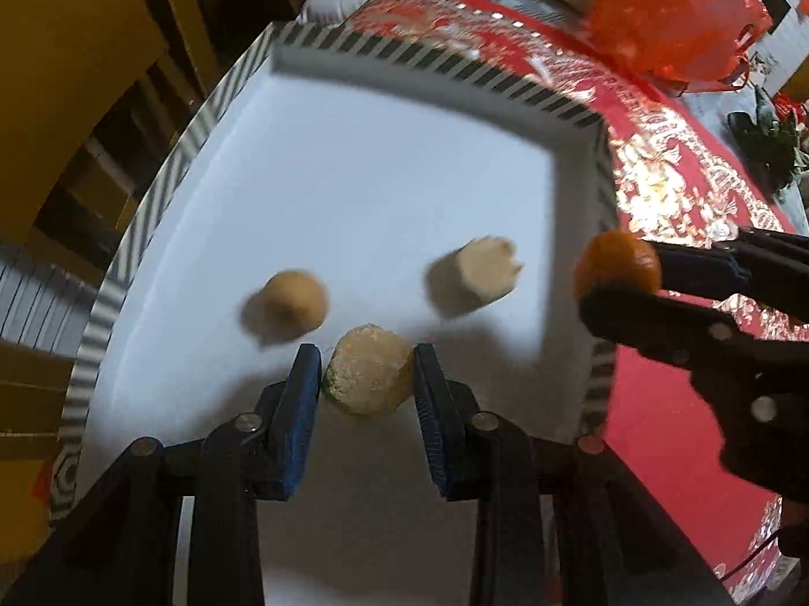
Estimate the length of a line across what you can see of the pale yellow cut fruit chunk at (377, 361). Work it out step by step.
Physical size ~ 3.0 cm
Edge pixels: (355, 414), (390, 331)
Size in pixels = sqrt((390 - 355)**2 + (414 - 331)**2) = 90 px
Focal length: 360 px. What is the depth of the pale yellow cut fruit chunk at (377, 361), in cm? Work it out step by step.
Distance from the camera = focal length * physical size / size in pixels = 360 * 3.0 / 90 = 12.0 cm
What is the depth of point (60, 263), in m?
0.37
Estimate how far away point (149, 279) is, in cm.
15.7
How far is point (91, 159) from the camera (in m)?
0.46
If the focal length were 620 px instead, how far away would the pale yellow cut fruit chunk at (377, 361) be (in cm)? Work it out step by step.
Distance from the camera = focal length * physical size / size in pixels = 620 * 3.0 / 90 = 20.7 cm
